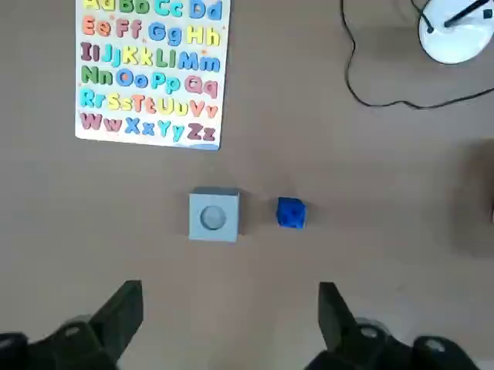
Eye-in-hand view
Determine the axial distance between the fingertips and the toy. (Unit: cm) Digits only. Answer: 40.6
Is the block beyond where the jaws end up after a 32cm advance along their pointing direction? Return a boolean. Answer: True
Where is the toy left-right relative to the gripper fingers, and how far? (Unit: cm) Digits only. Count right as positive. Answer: 8.1
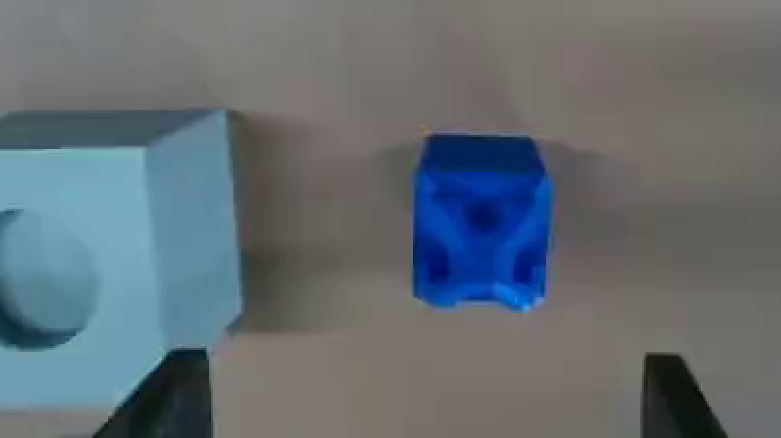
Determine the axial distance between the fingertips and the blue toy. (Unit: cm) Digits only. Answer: 9.1
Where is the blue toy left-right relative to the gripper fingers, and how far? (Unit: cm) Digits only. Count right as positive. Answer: 1.0
